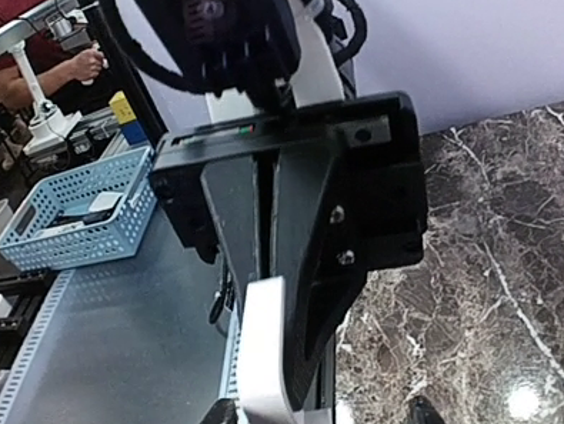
How much further from the lens than the surface at (206,172) is the surface at (3,142) (millimetres)? Answer in JSON. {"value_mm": 2793}
How much further from the lens than the surface at (294,196) is the surface at (359,334) (millimetres)? Answer in JSON. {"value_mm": 358}
How much further from the lens than the surface at (294,60) is the surface at (540,62) (millimetres)? Answer in JSON. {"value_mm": 548}
Camera distance of the surface at (279,0) (millimetres)? Answer in JSON. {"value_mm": 122}
distance the surface at (540,62) and the surface at (3,142)
I need it in millimetres. Answer in JSON. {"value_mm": 3257}
distance from the surface at (206,172) to the surface at (359,334) (millimetres)? Answer in JSON. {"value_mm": 387}
